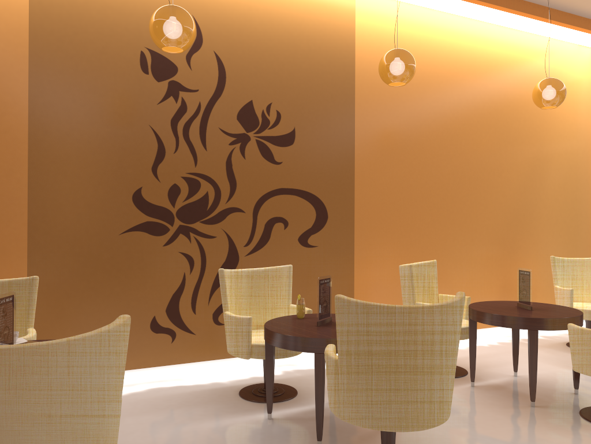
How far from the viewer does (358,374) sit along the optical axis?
2573mm

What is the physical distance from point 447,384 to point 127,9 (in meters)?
3.93

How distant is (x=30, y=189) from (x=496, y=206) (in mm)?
5168

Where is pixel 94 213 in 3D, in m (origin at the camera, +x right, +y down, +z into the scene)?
(-1.70, -0.07, 4.33)

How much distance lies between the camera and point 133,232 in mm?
4469

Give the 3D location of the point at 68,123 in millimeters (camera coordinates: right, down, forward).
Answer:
(-1882, -815, 4241)

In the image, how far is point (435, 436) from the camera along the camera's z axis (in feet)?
10.9

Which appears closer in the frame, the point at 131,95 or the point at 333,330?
the point at 333,330

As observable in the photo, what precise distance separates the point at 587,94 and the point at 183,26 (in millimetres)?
6256

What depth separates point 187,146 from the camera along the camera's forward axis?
4680mm

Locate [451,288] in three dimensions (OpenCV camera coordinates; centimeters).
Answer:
(185, 78, 607)

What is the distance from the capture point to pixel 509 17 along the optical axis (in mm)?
6168

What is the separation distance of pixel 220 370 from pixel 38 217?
6.85ft

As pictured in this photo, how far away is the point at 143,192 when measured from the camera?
451cm

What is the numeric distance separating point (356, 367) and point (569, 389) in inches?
107

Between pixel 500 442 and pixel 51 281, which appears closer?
pixel 500 442

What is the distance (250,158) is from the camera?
495 centimetres

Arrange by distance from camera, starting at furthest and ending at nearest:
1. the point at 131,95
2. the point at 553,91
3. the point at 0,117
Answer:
the point at 553,91, the point at 131,95, the point at 0,117

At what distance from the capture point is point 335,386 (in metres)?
2.71

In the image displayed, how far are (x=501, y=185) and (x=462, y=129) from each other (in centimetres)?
92

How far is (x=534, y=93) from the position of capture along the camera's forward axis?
16.1 ft

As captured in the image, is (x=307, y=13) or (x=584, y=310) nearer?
(x=307, y=13)

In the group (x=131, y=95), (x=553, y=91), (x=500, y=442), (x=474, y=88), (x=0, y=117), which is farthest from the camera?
(x=474, y=88)
